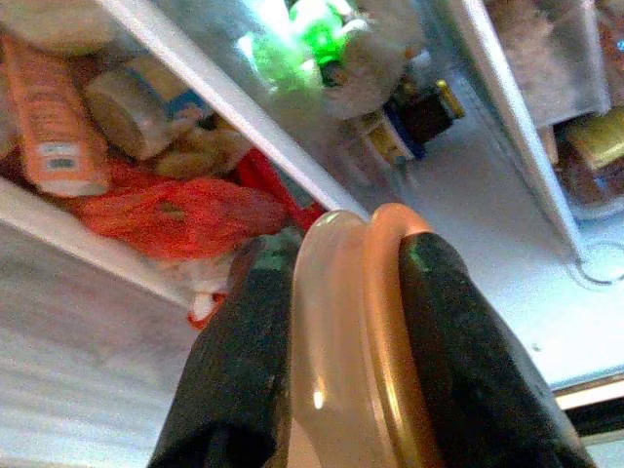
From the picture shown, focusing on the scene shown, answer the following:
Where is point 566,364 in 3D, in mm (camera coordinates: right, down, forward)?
(239, 129, 372)

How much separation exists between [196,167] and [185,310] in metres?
0.162

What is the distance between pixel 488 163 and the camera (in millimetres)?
515

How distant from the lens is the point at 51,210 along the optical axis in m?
0.368

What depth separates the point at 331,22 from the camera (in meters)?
0.506

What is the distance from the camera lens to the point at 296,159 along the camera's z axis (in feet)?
0.907

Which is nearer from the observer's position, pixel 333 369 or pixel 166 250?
pixel 333 369

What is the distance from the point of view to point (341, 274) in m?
0.084

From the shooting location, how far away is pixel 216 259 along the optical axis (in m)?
0.383

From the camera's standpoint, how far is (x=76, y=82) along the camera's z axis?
1.210 feet

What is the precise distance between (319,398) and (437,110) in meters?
0.562

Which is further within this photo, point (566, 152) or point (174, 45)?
point (566, 152)

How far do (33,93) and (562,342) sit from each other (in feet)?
1.757

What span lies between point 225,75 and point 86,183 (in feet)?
0.586

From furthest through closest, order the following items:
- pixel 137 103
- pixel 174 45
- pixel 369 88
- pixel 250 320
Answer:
pixel 369 88 → pixel 137 103 → pixel 174 45 → pixel 250 320

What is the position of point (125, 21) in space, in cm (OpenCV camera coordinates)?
(-10.4, -11.3, 21.4)

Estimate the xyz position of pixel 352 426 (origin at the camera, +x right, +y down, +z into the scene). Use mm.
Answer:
(6, 34, 67)

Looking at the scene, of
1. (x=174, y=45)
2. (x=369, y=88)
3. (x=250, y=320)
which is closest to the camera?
(x=250, y=320)

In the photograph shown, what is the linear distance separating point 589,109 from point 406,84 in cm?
30.4

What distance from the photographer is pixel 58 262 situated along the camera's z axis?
37.8cm

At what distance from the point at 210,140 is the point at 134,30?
205 mm

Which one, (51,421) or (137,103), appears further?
(51,421)

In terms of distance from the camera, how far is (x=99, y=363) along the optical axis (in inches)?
21.13
